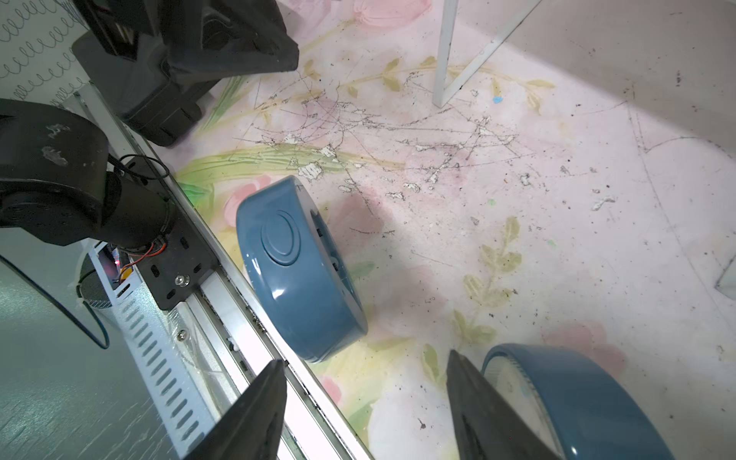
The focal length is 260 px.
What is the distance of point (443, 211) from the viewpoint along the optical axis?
25.9 centimetres

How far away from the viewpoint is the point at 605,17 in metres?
0.297

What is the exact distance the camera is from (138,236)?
0.267m

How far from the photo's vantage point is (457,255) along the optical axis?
244mm

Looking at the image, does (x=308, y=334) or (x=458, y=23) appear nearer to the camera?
(x=308, y=334)

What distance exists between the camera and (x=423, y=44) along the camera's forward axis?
0.327 meters

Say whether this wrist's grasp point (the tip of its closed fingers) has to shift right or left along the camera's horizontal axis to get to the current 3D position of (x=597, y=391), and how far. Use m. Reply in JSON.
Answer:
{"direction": "right", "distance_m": 0.105}

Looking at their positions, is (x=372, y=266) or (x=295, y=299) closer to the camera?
(x=295, y=299)

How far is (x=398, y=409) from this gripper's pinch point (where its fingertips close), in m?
0.153

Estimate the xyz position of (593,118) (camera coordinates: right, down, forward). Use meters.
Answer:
(0.235, -0.101, 0.263)

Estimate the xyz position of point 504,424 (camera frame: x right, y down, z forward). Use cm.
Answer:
(3.5, 4.6, 6.4)

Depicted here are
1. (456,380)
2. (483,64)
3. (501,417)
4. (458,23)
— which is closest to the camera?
(501,417)

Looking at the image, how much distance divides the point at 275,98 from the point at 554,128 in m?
0.329

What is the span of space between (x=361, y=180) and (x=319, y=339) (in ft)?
0.576

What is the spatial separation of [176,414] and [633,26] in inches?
23.79

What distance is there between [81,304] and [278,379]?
352 millimetres

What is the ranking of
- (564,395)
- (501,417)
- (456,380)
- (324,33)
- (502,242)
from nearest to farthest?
(501,417) < (456,380) < (564,395) < (502,242) < (324,33)

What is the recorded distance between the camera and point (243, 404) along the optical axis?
7.1 cm

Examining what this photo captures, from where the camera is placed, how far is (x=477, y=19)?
1.068ft

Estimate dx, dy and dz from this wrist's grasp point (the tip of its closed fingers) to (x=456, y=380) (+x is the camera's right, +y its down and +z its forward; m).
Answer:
(0.031, -0.002, -0.008)

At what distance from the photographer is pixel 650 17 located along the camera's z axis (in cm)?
28.8

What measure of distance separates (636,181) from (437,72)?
0.208 metres

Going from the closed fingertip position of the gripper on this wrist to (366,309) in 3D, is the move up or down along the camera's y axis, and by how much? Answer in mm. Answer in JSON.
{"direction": "down", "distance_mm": 23}

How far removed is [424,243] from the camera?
0.827 feet

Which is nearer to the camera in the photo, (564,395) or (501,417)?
(501,417)

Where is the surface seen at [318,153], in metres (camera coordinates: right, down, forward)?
(-0.054, -0.078, 0.303)

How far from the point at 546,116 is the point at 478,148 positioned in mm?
78
